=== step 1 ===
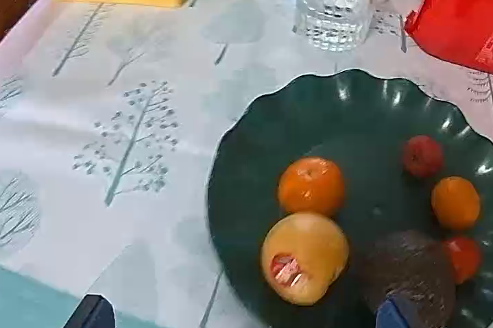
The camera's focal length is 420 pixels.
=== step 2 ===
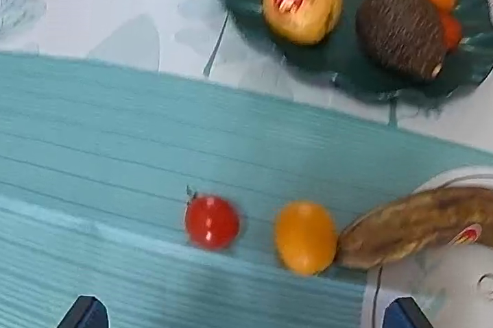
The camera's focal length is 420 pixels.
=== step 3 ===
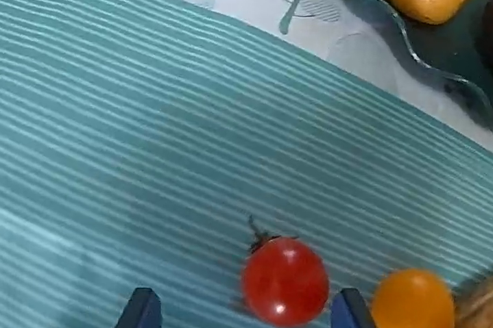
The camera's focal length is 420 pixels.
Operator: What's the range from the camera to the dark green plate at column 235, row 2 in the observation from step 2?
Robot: approx. 276 mm
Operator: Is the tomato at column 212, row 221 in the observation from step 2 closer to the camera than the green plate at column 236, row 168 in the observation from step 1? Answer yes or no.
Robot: yes
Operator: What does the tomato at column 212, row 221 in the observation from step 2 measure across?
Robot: approx. 29 mm
